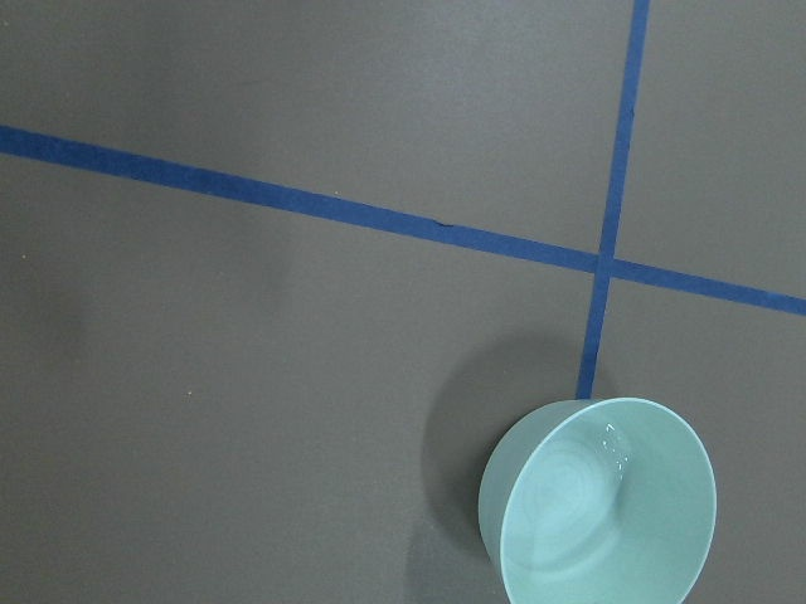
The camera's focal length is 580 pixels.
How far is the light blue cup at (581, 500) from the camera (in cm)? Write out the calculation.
True size: about 11.7 cm
Edges: (479, 500), (715, 500)
Apparent size = 715 - 479 = 236 px
Distance from the camera = focal length * true size / apparent size = 580 * 11.7 / 236 = 28.8 cm
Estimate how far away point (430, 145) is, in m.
0.269
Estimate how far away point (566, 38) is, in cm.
28.9
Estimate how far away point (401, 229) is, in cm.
26.7
